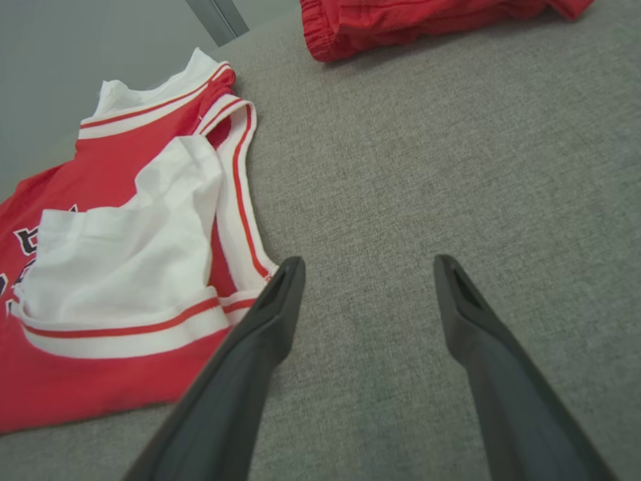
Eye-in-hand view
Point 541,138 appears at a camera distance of thirteen centimetres.
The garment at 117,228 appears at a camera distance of seventeen centimetres.
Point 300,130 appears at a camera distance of nineteen centimetres.
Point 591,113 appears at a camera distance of twelve centimetres.
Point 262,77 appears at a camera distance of twenty-five centimetres.
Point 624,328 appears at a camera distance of nine centimetres.
